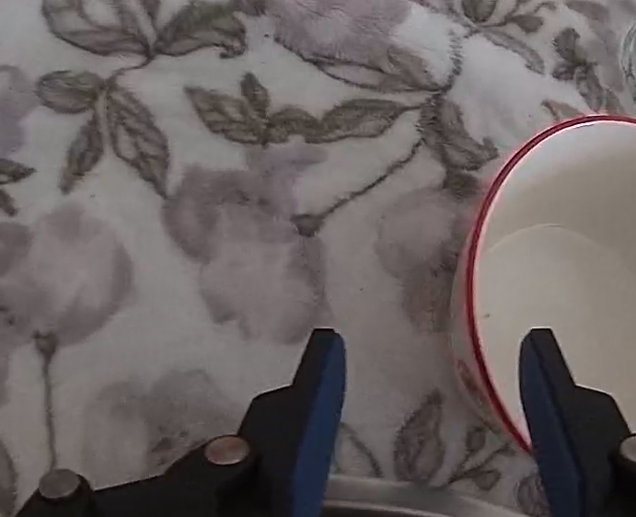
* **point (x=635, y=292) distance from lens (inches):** 7.7
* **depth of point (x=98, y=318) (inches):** 7.0
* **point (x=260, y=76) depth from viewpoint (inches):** 8.0
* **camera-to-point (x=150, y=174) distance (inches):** 7.5
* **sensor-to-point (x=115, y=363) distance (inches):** 6.8
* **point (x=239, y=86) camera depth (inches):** 7.9
